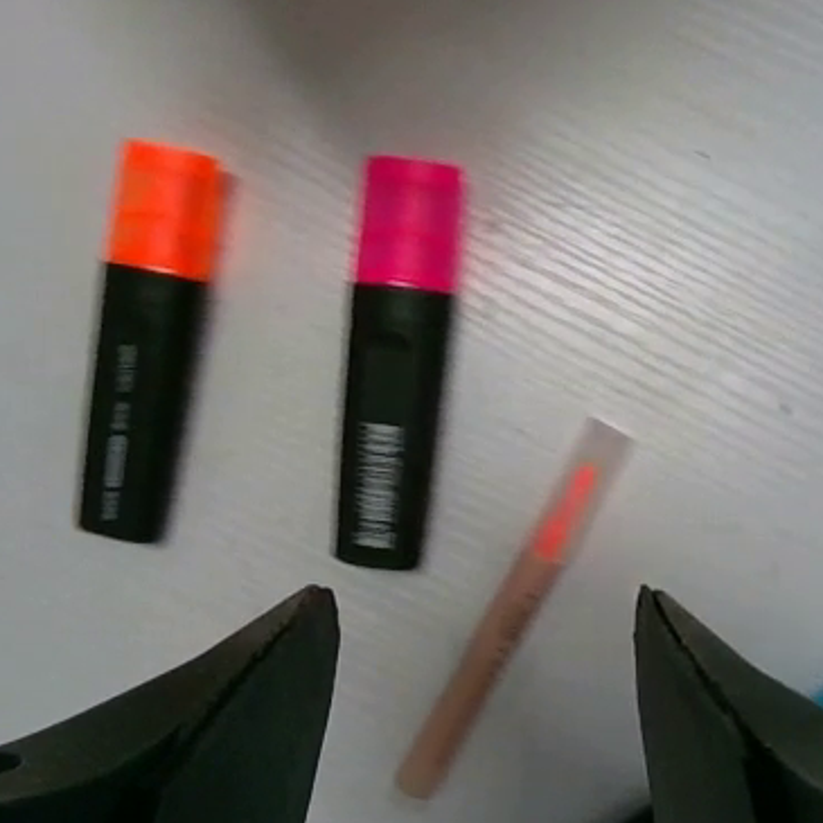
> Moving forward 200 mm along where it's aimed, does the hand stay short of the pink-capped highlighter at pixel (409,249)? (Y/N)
N
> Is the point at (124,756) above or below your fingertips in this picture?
below
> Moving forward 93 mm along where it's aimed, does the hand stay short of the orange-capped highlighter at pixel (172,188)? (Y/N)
Y
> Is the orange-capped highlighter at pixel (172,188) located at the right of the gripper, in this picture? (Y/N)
N
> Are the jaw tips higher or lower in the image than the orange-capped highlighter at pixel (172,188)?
lower
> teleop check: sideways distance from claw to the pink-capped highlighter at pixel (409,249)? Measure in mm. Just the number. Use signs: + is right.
-23
